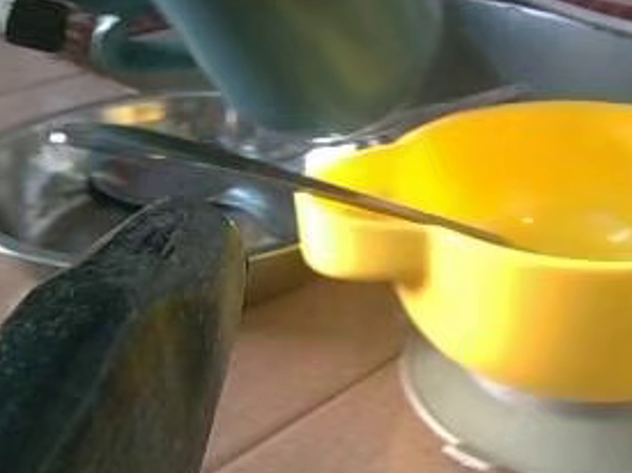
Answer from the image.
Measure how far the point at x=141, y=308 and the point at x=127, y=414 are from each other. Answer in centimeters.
approx. 0.8 centimeters

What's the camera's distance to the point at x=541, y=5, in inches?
approx. 25.6 inches

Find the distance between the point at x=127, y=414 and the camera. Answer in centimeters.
approx. 7.1 centimeters

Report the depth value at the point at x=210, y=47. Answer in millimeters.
approx. 255 millimeters

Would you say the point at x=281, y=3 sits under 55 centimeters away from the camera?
yep

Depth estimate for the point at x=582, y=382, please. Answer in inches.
approx. 8.0 inches

